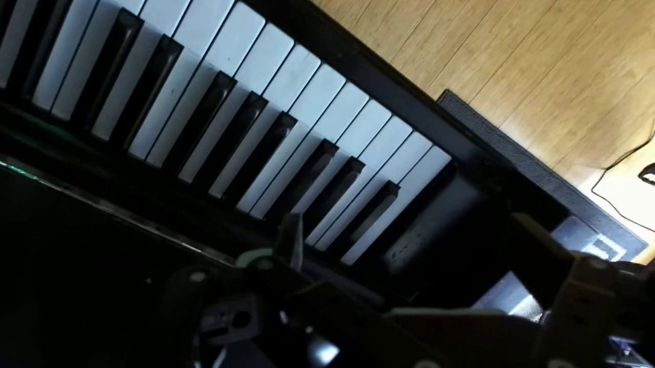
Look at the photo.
Of the end keys at x=368, y=154 and pixel x=126, y=18, the more remote from the camera is the end keys at x=368, y=154.
Measured from the camera, pixel x=526, y=164 is 120.1 centimeters away.
The dark mat at x=532, y=163 and the end keys at x=368, y=154 sit about 107.9 centimeters from each other.
Of the black end block at x=435, y=214 and pixel x=621, y=20, the one in front from the camera's view is the black end block at x=435, y=214.
The estimated depth of pixel x=145, y=121 from the camera is 28.7 centimeters.
The 3D distance between pixel x=272, y=74 and the black end block at x=435, y=214 comes to 19.2 centimeters.
The distance between the lens and pixel x=389, y=173 is 32.8 centimeters.
